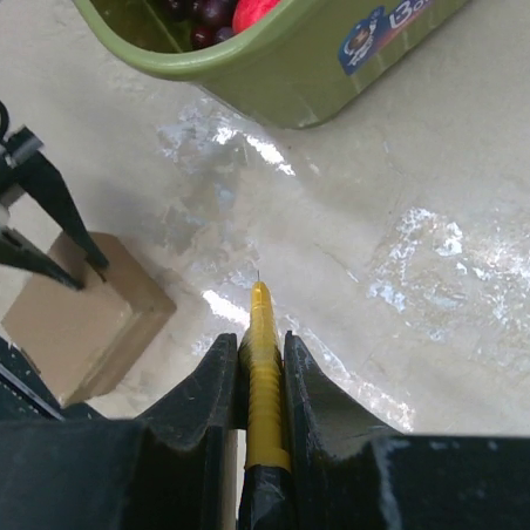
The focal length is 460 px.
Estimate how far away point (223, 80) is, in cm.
23.0
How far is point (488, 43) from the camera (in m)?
0.316
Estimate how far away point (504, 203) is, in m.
0.312
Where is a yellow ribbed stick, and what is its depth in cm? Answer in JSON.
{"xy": [260, 354], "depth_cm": 13.0}
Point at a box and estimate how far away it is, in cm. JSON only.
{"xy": [83, 339], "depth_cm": 37.2}
